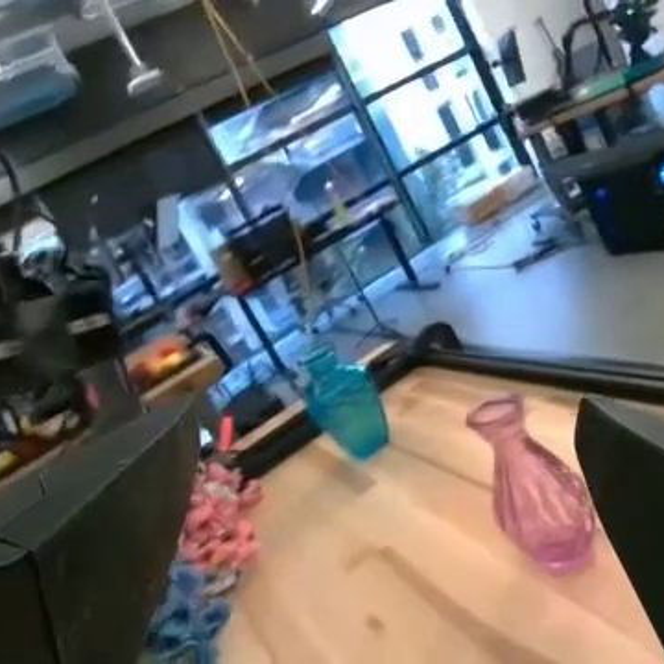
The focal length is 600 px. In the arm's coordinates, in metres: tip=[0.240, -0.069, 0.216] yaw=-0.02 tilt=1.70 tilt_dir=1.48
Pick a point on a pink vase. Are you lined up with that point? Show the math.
Pink vase: at (543, 508)
Where the gripper would land, going straight down: below the picture
Error right in the picture ≈ 0.031 m
Error up in the picture ≈ 0.223 m
Picture right, in the arm's axes = (cos(yaw), sin(yaw)) = (cos(-0.02), sin(-0.02)) = (1.000, -0.020)
Picture up, in the arm's axes = (-sin(yaw), cos(yaw)) = (0.020, 1.000)
Move = error right * picture right + error up * picture up = 0.031 * (1.000, -0.020) + 0.223 * (0.020, 1.000) = (0.035, 0.222) m
New position = tip + move = (0.240, -0.069) + (0.035, 0.222) = (0.275, 0.153) m
Length of the move = sqrt(0.035^2 + 0.222^2) = 0.225 m
Lined up (within 0.02 m)? 0.225 >= 0.02, so no
